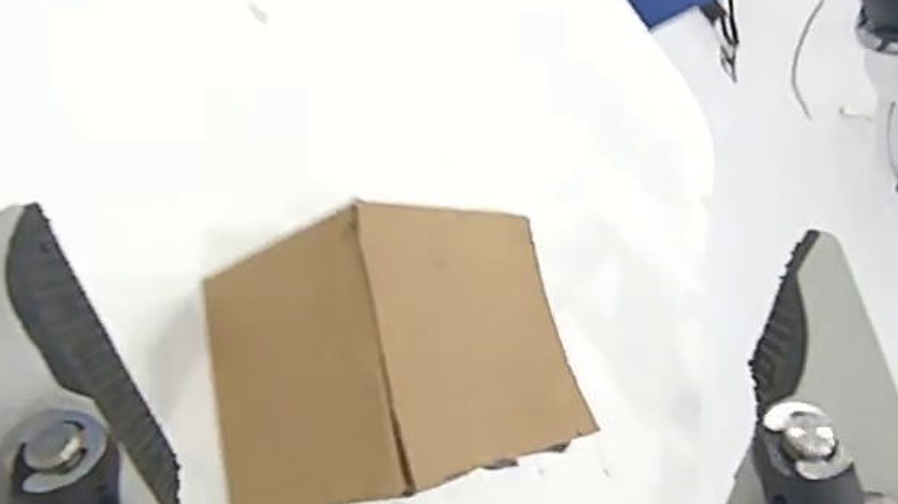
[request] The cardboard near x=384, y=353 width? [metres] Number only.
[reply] 0.077
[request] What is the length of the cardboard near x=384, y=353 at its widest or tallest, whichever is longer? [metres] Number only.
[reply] 0.108
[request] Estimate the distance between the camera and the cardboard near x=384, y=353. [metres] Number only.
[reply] 0.203
